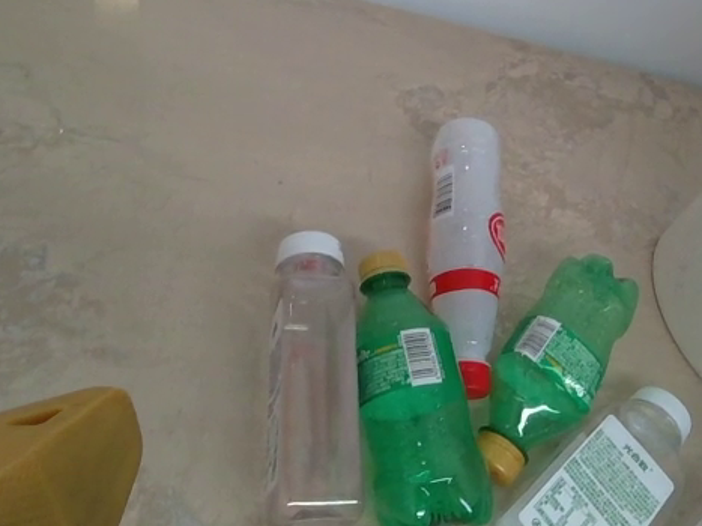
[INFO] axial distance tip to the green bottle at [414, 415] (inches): 6
